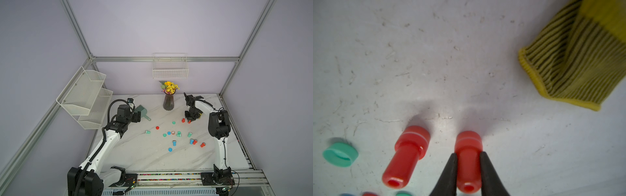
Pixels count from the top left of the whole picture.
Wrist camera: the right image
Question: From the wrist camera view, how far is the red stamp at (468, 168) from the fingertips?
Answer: 1.7 cm

